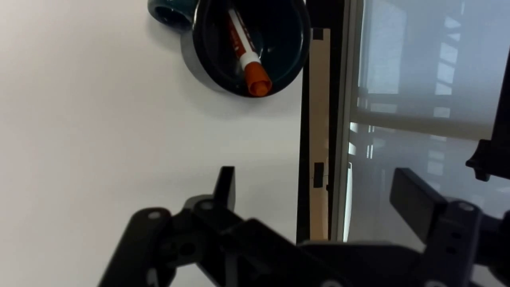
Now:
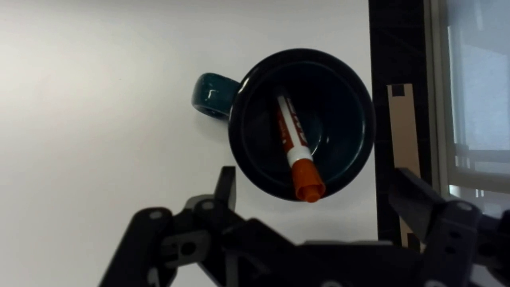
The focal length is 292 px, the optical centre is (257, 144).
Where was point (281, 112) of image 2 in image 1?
[233, 23]
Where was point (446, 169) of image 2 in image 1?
[349, 108]
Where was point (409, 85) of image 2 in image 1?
[328, 30]
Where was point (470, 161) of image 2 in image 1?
[368, 102]
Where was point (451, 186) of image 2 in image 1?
[351, 123]
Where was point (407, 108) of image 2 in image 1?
[324, 52]
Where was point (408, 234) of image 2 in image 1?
[315, 163]
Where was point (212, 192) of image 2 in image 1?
[164, 97]
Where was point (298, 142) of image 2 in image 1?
[249, 49]
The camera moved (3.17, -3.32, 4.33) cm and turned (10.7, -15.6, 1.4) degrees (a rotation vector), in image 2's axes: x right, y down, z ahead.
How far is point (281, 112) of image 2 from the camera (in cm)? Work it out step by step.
Match in image 1: (233, 23)
Lens distortion: small
Corrected for the turn = (233, 23) rotated by (-10.7, 15.6, -1.4) degrees = (310, 82)
Parallax in y = 82 - 112 = -30 px
Pixels from centre = 82 - 144 = -62 px
Depth = (focal length * move down - pixels from centre * move ahead) / parallax = (292 * (-3.32) - (-62) * 4.33) / (-30) = (-969.44 - (-268.46)) / (-30) = -700.98 / (-30) = 23.4 cm
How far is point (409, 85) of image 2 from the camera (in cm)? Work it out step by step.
Match in image 1: (328, 30)
Lens distortion: small
Corrected for the turn = (328, 30) rotated by (-10.7, 15.6, -1.4) degrees = (411, 78)
Parallax in y = 78 - 85 = -7 px, too small to triangulate
Depth by eye: about 105.5 cm
